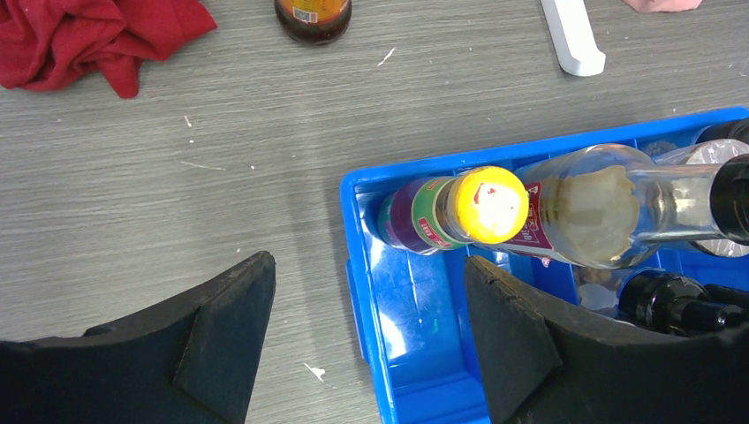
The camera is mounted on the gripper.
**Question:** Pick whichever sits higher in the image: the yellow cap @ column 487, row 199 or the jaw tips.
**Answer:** the yellow cap @ column 487, row 199

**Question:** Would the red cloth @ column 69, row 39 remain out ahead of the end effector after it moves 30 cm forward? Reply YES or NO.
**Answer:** NO

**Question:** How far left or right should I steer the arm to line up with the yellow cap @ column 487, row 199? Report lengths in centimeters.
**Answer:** right by 4.9 cm

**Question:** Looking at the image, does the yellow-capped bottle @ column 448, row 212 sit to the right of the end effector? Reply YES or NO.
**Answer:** YES

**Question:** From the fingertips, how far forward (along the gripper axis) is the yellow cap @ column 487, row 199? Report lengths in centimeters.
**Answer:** about 2.3 cm

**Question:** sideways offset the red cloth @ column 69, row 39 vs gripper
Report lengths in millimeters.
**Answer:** left by 209 mm

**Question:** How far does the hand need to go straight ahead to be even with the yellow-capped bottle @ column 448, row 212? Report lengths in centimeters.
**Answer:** about 2.9 cm

